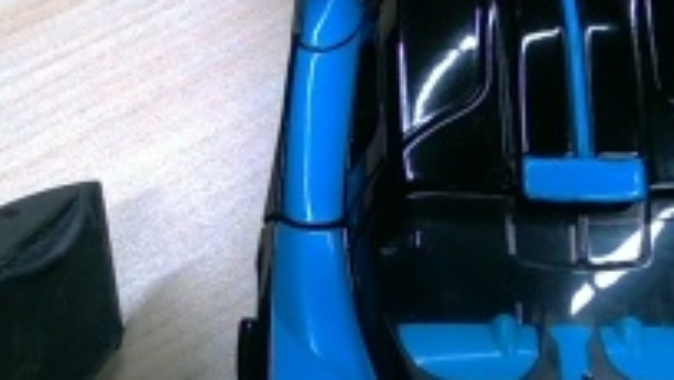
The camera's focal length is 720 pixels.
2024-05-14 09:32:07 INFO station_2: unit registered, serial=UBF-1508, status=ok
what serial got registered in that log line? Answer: UBF-1508
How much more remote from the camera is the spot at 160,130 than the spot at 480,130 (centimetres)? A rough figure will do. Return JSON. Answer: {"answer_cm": 4}
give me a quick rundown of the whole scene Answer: A glossy blue and black plastic object that looks like a toy car fills the right side of the view. A dark, blocky piece pokes in at the lower left, and the surface underneath is pale with a wood-like grain. The image is a bit blurry, with bright reflections on the black plastic.
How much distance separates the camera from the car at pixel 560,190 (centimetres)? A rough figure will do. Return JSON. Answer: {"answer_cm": 7}
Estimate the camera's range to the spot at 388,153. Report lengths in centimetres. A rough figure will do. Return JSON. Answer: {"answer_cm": 8}
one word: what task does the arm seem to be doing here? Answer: Unclear
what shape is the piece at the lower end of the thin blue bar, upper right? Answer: Rounded rectangular block
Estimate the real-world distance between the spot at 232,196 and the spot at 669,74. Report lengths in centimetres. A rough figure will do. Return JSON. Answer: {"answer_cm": 6}
